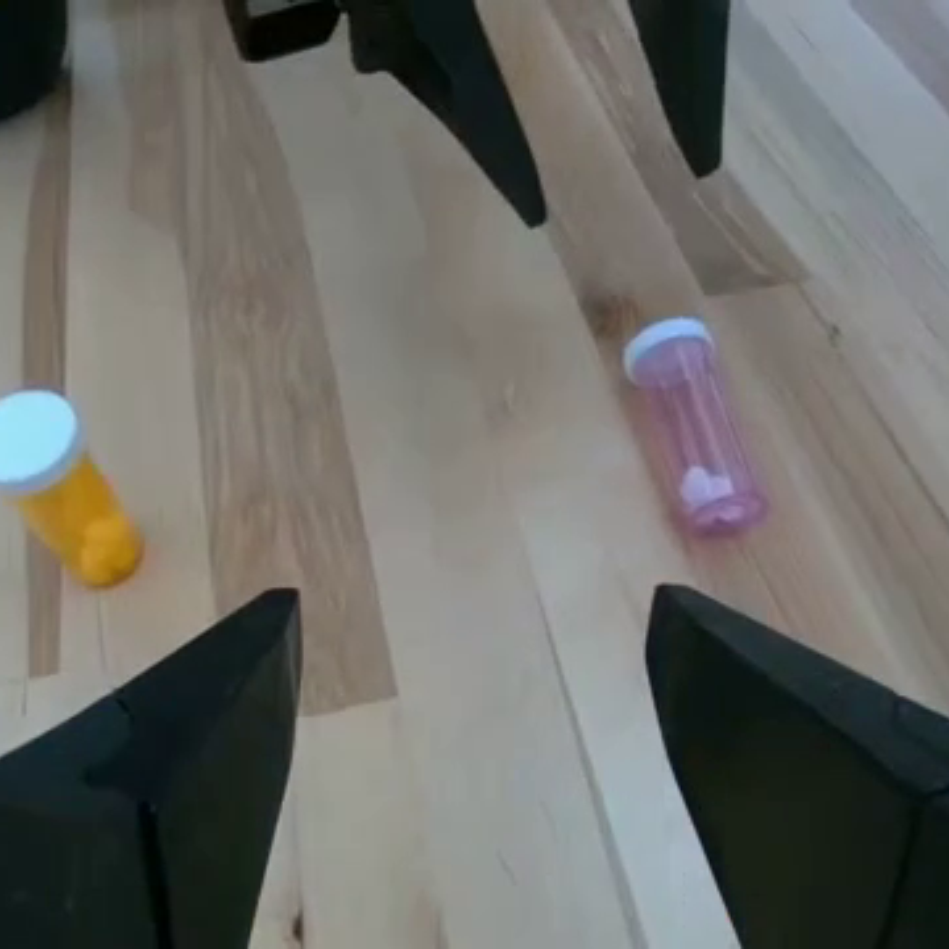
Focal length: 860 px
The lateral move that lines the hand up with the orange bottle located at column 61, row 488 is nine centimetres left.
